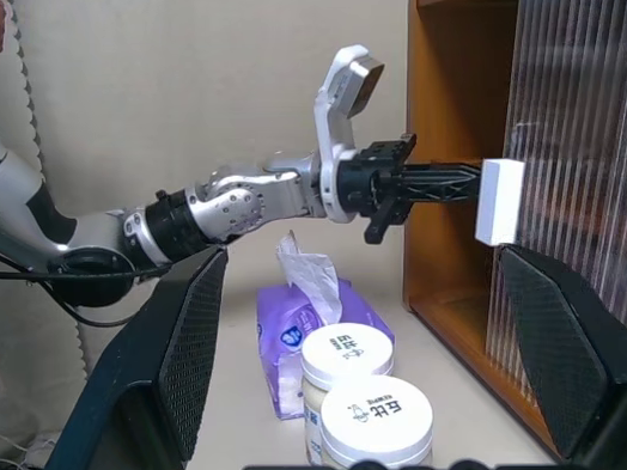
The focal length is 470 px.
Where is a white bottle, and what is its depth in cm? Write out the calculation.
Pixel: (375, 416)
Endpoints: (322, 422), (432, 422)
Apparent size = 432 - 322 = 110 px
Physical size: about 5.1 cm
Depth = focal length * physical size / apparent size = 470 * 5.1 / 110 = 21.8 cm
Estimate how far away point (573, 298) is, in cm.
8.2
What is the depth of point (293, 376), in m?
0.33
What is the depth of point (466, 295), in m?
0.47
